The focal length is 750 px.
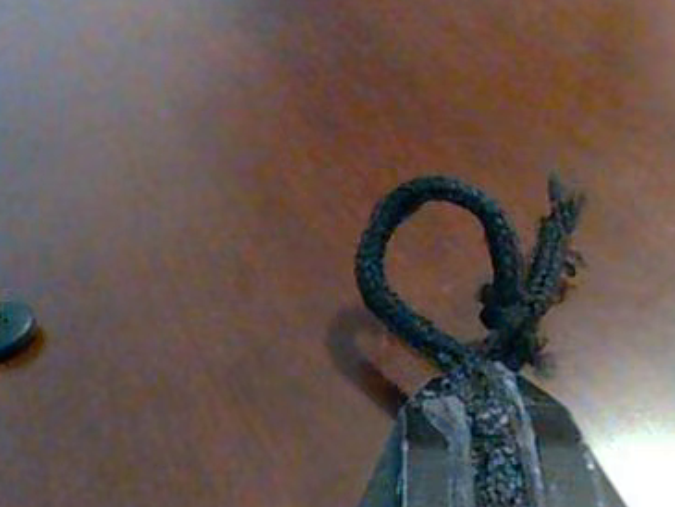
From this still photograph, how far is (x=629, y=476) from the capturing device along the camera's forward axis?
0.361ft

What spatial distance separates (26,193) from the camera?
172 mm

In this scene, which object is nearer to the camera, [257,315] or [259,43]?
[257,315]

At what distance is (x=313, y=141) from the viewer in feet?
0.584

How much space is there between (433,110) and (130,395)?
0.099m

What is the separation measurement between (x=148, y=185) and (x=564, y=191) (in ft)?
0.295

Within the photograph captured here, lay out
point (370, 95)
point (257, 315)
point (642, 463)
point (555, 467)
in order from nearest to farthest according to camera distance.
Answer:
point (555, 467) < point (642, 463) < point (257, 315) < point (370, 95)

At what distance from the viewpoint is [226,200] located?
165 millimetres

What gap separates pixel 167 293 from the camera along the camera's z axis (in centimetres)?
14.7

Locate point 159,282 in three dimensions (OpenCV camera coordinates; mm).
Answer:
(-34, 6, 149)

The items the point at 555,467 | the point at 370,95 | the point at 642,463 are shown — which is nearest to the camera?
the point at 555,467

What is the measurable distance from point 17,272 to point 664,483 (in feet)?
0.412

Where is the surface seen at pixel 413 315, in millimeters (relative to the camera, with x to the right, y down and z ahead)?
(12, 10, 116)

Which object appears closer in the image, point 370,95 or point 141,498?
point 141,498

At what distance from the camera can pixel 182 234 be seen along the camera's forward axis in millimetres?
159

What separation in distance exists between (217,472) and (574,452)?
2.40 inches

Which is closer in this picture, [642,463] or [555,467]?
[555,467]

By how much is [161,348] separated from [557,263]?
72 mm

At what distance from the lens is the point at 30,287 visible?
151mm

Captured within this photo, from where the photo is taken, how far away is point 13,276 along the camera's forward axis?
15.4 centimetres

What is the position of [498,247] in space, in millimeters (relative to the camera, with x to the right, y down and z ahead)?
(26, -1, 120)

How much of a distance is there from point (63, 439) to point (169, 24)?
13.4 cm

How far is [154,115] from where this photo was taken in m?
0.190
